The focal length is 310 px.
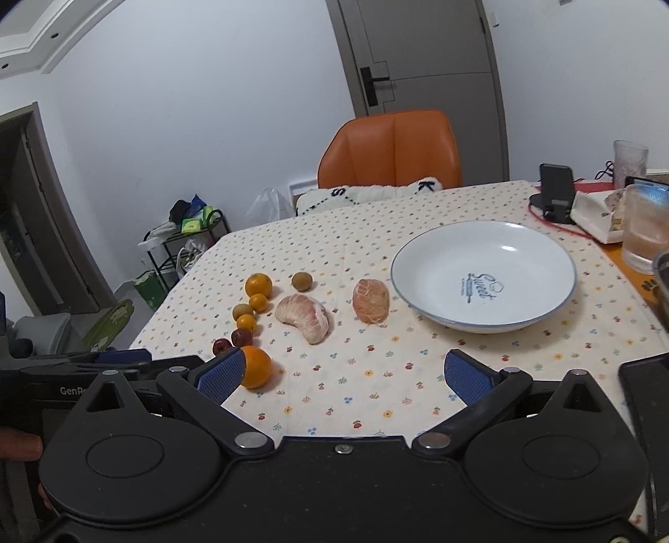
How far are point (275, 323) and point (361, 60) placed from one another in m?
1.652

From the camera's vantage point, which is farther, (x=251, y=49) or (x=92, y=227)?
(x=92, y=227)

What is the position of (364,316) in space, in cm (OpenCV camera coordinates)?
(2.2, 4.3, 33.0)

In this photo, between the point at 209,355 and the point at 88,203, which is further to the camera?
the point at 88,203

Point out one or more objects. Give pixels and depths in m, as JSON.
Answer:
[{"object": "white plate", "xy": [486, 270], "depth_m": 0.351}]

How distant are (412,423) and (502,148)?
1890 millimetres

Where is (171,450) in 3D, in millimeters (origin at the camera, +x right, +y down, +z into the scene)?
(-34, 34, 47)

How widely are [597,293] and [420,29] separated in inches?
68.38

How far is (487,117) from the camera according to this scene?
1.536 metres

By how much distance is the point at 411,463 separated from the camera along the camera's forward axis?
0.166 ft

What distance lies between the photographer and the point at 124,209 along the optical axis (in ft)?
6.572

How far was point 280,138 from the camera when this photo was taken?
1722 millimetres

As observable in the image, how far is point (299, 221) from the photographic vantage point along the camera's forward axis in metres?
0.656

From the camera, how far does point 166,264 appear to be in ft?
6.973

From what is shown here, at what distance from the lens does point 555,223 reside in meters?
0.410

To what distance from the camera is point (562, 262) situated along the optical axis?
28.2cm

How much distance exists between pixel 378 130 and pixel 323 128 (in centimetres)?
89.3

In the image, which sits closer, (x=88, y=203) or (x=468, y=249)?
(x=468, y=249)
